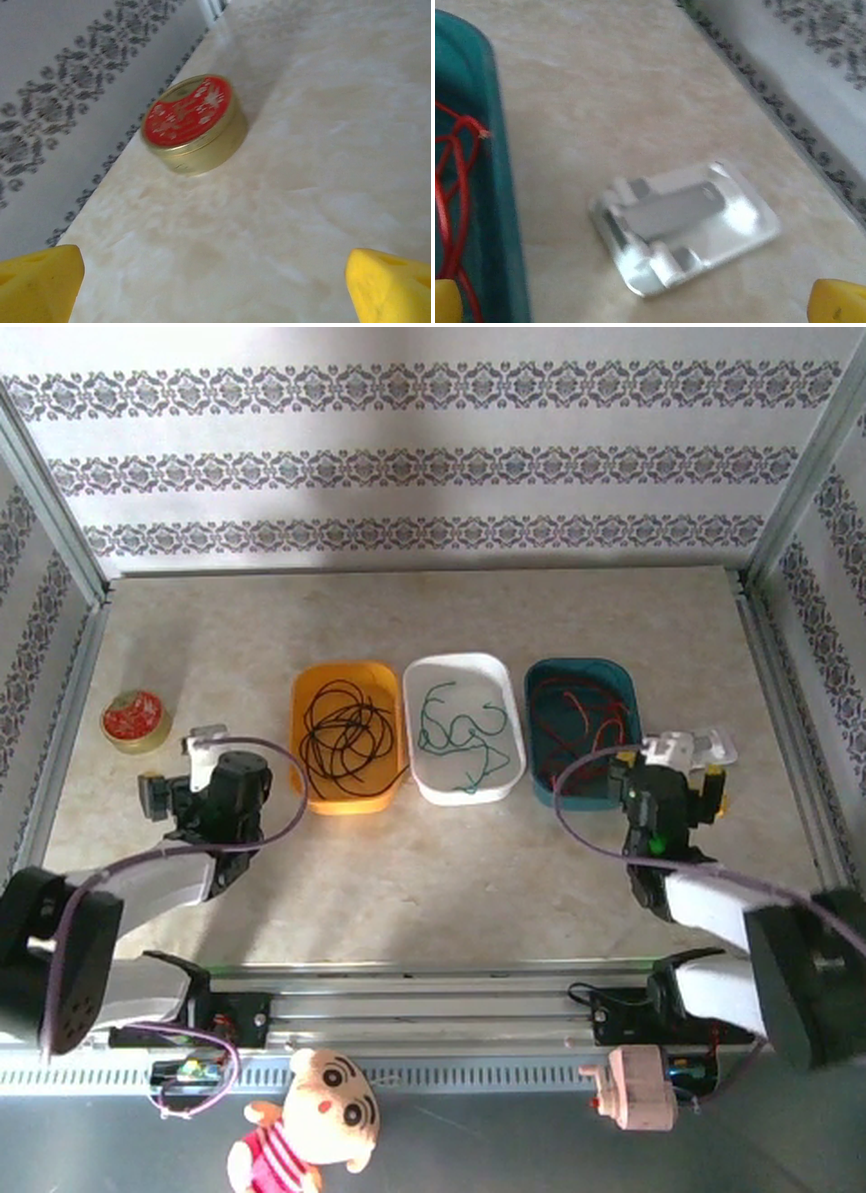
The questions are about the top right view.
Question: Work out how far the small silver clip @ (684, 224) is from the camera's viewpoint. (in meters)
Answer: 0.197m

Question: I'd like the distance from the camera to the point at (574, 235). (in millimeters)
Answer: 194mm

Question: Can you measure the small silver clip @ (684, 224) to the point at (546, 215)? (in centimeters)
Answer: 7.8cm

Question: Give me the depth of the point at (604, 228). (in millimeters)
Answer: 188mm

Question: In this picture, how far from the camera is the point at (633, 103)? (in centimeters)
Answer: 28.9cm

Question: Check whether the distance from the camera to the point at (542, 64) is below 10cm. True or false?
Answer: false

